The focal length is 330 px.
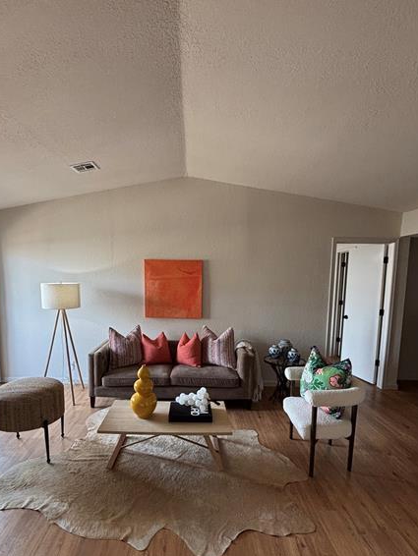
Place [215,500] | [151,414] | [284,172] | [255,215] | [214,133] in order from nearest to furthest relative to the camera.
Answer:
[215,500] → [151,414] → [214,133] → [284,172] → [255,215]

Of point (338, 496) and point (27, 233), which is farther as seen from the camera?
point (27, 233)

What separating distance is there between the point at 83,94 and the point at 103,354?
2.58 metres

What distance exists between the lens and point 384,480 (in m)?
2.44

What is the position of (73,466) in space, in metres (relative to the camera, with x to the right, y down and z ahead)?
(-1.09, 1.52, 2.38)

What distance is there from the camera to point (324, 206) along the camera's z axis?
4602mm

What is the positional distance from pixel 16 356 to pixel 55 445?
2232 mm

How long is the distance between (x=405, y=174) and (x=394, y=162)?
302 mm

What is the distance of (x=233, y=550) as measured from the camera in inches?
66.3

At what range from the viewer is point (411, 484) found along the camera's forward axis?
7.92 feet

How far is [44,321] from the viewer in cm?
441

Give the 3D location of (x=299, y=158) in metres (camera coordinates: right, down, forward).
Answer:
(0.85, -1.13, 3.40)

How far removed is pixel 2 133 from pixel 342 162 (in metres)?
2.96

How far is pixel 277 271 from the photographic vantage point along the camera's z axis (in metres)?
4.57

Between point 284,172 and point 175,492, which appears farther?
point 284,172

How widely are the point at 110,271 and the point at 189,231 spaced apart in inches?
48.0

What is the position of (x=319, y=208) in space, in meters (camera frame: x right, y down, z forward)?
(1.43, -0.88, 4.59)

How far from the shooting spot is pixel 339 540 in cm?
182

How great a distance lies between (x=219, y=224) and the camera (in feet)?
14.9

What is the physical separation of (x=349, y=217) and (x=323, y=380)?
8.84ft

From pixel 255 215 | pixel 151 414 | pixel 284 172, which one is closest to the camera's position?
pixel 151 414

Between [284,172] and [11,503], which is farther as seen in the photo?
[284,172]

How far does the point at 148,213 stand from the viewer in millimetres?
4491
